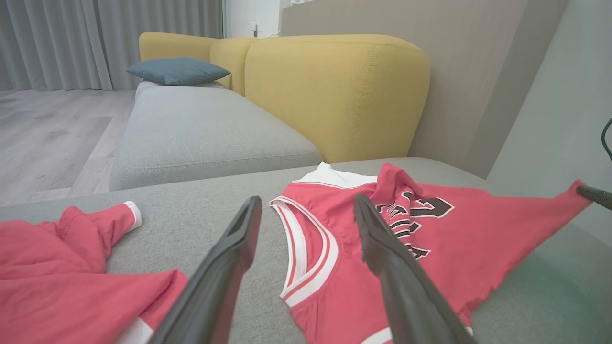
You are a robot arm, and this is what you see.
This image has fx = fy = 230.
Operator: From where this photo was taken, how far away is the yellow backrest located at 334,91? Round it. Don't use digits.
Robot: twenty-eight inches
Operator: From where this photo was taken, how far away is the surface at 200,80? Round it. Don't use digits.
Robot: fifty-nine inches
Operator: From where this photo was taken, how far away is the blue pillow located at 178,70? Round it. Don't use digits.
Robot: fifty-five inches
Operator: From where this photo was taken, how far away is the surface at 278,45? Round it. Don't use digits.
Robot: forty-two inches
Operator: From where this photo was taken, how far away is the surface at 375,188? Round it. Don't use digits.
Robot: fifteen inches
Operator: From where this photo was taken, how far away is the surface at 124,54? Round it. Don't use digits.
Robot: one hundred eight inches
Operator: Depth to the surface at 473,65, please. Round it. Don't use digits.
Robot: twenty-six inches
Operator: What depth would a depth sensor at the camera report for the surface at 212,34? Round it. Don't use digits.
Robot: one hundred twenty-one inches
